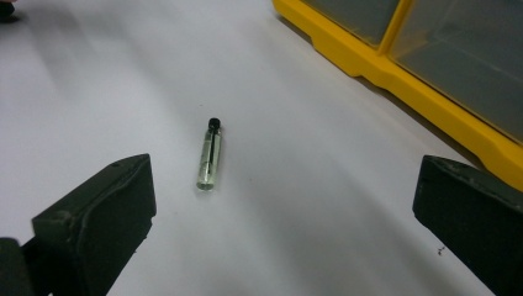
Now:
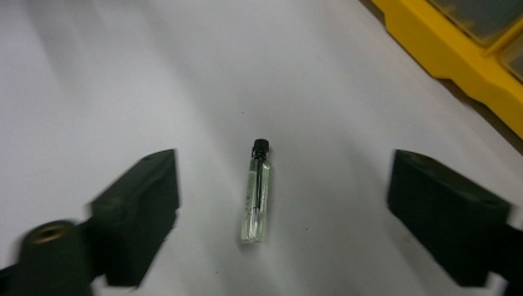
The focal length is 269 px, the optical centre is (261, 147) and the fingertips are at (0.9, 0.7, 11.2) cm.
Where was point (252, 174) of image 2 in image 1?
[207, 142]
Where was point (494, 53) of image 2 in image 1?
[384, 52]
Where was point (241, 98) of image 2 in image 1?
[200, 96]
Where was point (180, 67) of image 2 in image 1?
[153, 77]
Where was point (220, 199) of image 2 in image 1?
[181, 163]
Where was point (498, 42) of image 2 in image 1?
[383, 42]
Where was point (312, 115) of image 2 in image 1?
[257, 105]
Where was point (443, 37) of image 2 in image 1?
[350, 46]
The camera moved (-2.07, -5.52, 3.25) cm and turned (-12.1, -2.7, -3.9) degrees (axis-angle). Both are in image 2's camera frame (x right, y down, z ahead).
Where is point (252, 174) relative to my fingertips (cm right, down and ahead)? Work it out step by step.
In image 1: (207, 142)
Lens distortion: small
Without the rotation = (207, 142) rotated by (12.1, 2.7, 3.9) degrees = (221, 81)
Parallax in y = 81 - 174 = -93 px
Pixels from centre = 81 - 147 = -66 px
Depth = (focal length * move down - pixels from centre * move ahead) / parallax = (269 * (-5.52) - (-66) * 3.25) / (-93) = (-1484.88 - (-214.5)) / (-93) = -1270.38 / (-93) = 13.7 cm
Right of the camera = (x - centre x) * depth / focal length = (252 - 261) * 13.7 / 269 = -0.5 cm
Down from the camera = (y - centre y) * depth / focal length = (174 - 147) * 13.7 / 269 = 1.4 cm
Offset = (right, down, depth) - fingertips = (-0.5, 1.4, 13.7) - (0.9, 0.7, 11.2) = (-1.4, 0.7, 2.5) cm
Would closing now pinch that exact spot? no
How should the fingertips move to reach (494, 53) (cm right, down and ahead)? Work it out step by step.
In image 1: (384, 52)
Lens distortion: small
Without the rotation = (384, 52) rotated by (12.1, 2.7, 3.9) degrees = (423, -11)
Parallax in x = 423 - 494 = -71 px
Pixels from centre = 423 - 261 = 162 px
Depth = (focal length * move right - pixels from centre * move ahead) / parallax = (269 * (-2.07) - 162 * 3.25) / (-71) = (-556.83 - 526.5) / (-71) = -1083.33 / (-71) = 15.3 cm
Right of the camera ~ 13.4 cm
Down from the camera ~ -5.4 cm
Offset = (right, down, depth) - fingertips = (13.4, -5.4, 15.3) - (0.9, 0.7, 11.2) = (12.5, -6.1, 4.1) cm
Would closing now pinch that exact spot? no
